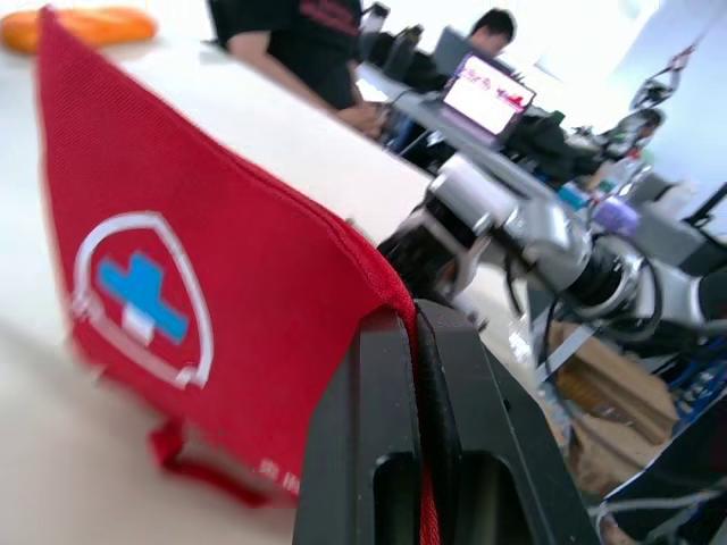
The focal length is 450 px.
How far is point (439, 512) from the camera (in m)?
0.065
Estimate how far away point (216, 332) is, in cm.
15.0
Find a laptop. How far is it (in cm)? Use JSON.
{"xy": [483, 101], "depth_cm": 155.4}
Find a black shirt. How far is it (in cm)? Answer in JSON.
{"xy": [314, 33], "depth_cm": 103.1}
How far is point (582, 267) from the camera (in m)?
0.343
